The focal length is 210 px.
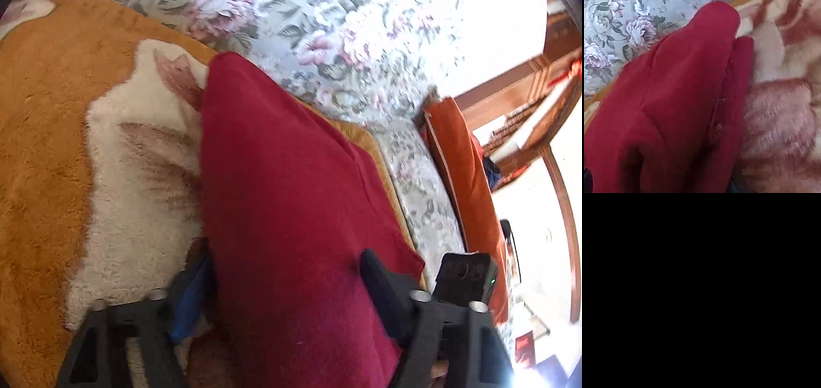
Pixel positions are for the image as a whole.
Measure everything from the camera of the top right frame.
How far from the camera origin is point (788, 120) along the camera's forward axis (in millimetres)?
123

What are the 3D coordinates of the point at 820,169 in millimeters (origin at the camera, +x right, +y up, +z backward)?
(64, -35, -92)

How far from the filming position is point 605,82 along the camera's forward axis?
497 millimetres

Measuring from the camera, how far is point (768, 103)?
140 mm

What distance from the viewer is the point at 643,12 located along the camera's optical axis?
368 millimetres

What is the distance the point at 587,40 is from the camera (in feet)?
1.426

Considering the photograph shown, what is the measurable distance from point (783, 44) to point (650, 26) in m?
0.288

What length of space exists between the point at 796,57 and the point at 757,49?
45 mm

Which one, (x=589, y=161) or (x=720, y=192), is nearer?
(x=720, y=192)

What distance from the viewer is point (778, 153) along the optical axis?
0.371ft

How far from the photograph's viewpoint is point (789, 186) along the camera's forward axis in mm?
97

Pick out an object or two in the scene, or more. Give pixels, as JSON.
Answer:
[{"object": "dark red garment", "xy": [667, 130]}]

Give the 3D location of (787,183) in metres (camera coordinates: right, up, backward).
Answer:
(0.048, -0.044, -0.098)

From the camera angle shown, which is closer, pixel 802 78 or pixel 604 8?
pixel 802 78

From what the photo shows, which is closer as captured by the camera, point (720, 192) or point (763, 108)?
point (720, 192)

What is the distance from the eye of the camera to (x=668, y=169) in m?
0.094

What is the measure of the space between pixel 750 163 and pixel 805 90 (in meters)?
0.060

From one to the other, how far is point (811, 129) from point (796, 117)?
14mm
